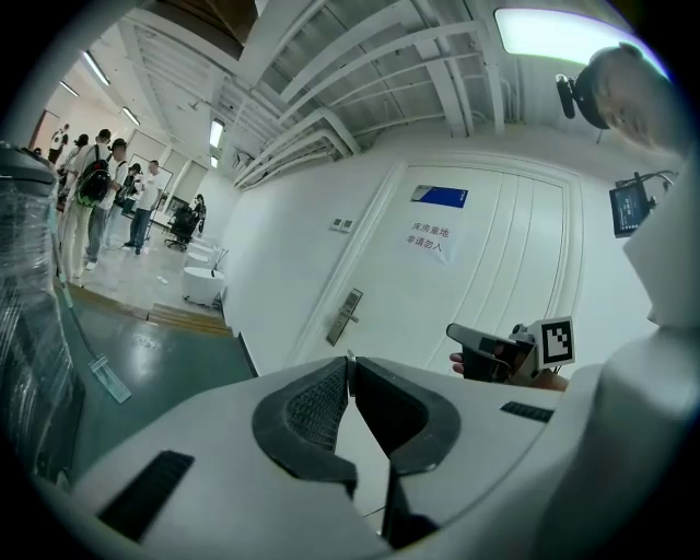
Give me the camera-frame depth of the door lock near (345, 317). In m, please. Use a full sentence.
From the viewpoint of this photo, the door lock near (345, 317) is 0.873 m away.
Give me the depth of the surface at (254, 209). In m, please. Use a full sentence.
From the viewpoint of this photo, the surface at (254, 209) is 2.961 m away.
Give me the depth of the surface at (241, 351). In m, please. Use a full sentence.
From the viewpoint of this photo, the surface at (241, 351) is 1.461 m away.
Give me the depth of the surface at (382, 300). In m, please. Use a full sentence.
From the viewpoint of this photo, the surface at (382, 300) is 0.784 m away.
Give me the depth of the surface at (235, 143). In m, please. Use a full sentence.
From the viewpoint of this photo, the surface at (235, 143) is 2.409 m away.
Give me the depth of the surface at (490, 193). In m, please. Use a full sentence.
From the viewpoint of this photo, the surface at (490, 193) is 0.593 m away.
